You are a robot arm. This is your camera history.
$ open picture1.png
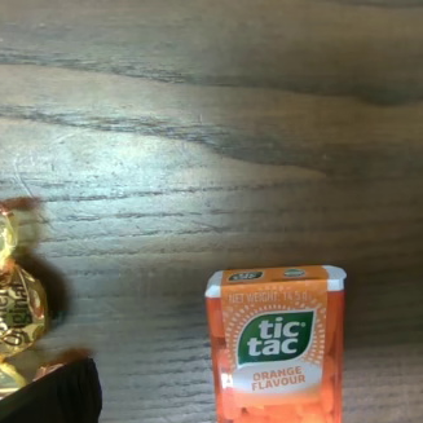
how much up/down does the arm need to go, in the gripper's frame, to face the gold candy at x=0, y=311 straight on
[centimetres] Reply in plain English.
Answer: Nudge it 0.5 centimetres up.
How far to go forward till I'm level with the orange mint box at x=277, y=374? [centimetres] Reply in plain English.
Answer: Estimated 1.5 centimetres.
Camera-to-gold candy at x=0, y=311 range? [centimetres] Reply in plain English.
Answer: Approximately 11.5 centimetres.
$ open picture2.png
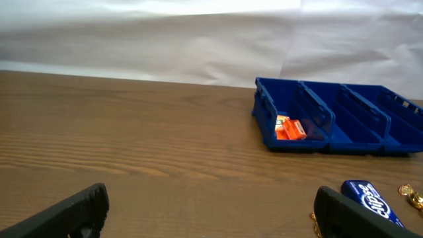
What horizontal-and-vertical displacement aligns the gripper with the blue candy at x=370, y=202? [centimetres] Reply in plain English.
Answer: 20.0 centimetres to the right and 14.2 centimetres down.
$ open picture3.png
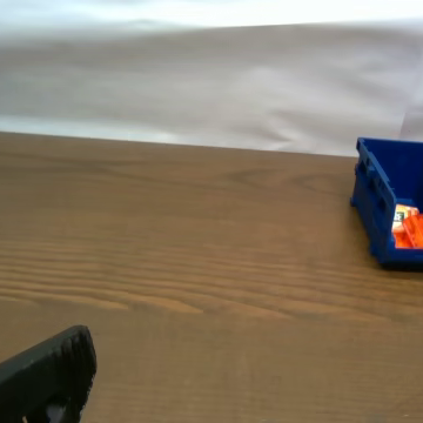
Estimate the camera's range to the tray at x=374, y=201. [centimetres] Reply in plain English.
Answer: Approximately 40.5 centimetres.
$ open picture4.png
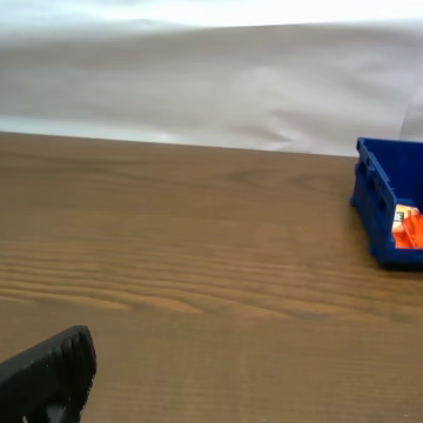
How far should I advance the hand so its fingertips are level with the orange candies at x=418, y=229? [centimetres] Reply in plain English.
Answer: 28.0 centimetres or so.
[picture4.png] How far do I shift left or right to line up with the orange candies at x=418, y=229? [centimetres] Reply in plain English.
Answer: I'd say 13.5 centimetres to the right.
